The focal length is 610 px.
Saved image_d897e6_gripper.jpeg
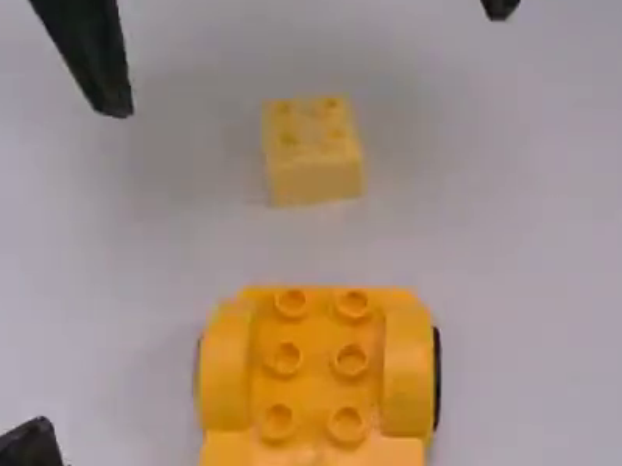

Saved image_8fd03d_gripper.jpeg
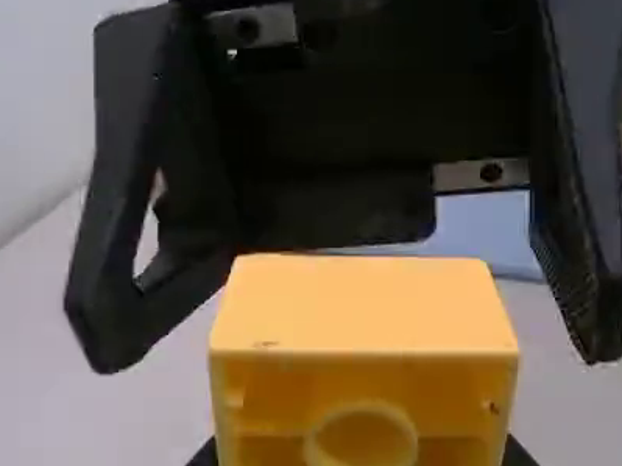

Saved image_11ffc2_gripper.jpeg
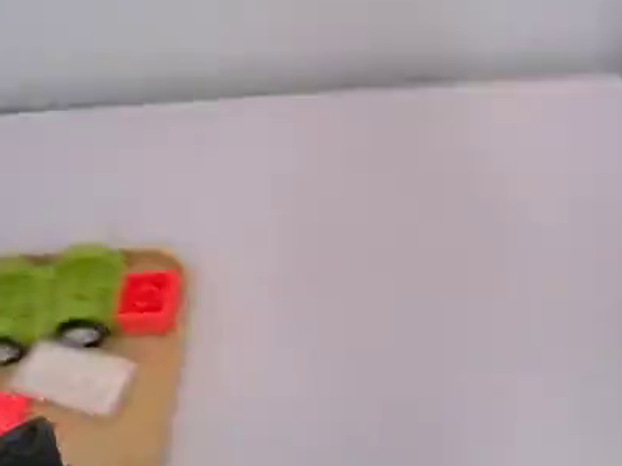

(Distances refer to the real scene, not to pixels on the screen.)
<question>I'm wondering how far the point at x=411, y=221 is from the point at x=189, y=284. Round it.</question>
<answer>The distance is about 15 cm.</answer>
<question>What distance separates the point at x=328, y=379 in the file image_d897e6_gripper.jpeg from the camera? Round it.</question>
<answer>Around 15 cm.</answer>
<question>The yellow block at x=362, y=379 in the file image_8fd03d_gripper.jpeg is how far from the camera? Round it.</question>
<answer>Approximately 6 cm.</answer>
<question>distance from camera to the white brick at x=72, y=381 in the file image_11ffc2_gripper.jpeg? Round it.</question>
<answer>Close to 35 cm.</answer>
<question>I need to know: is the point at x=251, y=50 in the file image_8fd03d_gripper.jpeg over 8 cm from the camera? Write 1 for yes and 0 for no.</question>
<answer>1</answer>
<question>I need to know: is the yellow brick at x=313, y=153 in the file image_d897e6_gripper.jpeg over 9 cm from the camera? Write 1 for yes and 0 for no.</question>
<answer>1</answer>
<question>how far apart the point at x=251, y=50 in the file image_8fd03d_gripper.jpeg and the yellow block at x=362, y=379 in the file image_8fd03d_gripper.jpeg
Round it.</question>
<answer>10 cm or so.</answer>
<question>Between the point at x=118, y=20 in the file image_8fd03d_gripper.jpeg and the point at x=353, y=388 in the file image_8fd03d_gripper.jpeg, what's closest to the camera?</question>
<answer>Going with the point at x=353, y=388 in the file image_8fd03d_gripper.jpeg.</answer>
